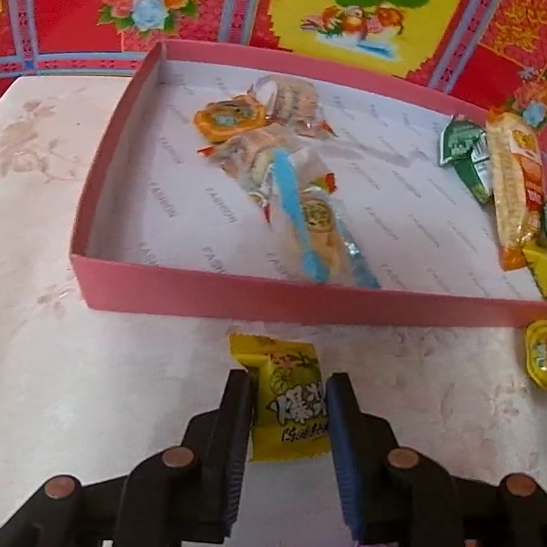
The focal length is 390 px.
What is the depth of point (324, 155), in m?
0.210
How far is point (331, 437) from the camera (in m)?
0.107
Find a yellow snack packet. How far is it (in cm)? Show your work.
Pixel: (292, 415)
Edge pixels: (271, 338), (293, 459)
Apparent span = √((293 − 271)² + (459 − 338)²) = 123 px
True span ≈ 3.9 cm
Distance = focal length × true span ÷ apparent span = 390 × 3.9 ÷ 123 = 12.4 cm
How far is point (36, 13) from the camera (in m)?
0.169
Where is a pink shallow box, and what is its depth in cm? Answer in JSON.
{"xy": [121, 270], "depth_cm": 11.3}
